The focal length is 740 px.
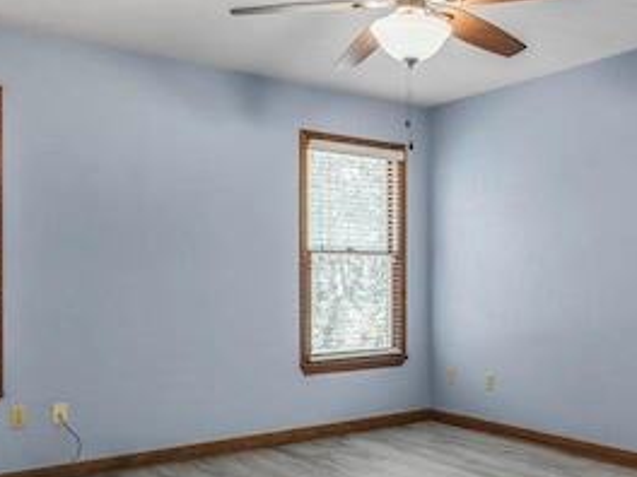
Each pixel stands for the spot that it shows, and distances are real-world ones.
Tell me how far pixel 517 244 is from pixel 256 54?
2.16 m

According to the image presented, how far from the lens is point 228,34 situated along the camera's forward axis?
4.28m

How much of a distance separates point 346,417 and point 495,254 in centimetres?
161

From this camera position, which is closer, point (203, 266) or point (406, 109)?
point (203, 266)

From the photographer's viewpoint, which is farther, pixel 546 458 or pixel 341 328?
pixel 341 328

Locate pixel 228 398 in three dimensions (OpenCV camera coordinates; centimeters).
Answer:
(-56, 104, 489)

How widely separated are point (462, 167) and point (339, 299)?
1.38 meters

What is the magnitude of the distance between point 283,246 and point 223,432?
129cm

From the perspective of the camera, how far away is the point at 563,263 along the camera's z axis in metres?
4.76

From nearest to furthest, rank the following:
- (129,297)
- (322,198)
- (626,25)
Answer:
(626,25) < (129,297) < (322,198)

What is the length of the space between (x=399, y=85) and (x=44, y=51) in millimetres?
2275

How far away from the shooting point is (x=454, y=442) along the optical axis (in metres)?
4.99

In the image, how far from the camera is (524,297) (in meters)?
5.05

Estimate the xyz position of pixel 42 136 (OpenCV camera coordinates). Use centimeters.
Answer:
(-151, -56, 438)

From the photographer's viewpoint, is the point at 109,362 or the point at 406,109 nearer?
the point at 109,362

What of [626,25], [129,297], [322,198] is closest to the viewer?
[626,25]

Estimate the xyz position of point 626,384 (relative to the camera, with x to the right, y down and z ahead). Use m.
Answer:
(1.87, 0.89, 4.30)

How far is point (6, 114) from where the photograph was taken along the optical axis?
4.29 m

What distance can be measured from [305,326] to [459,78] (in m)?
2.02

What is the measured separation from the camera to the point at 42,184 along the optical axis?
172 inches

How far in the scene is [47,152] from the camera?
4.39 m

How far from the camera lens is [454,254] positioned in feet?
18.6

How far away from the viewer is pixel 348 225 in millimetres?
5538
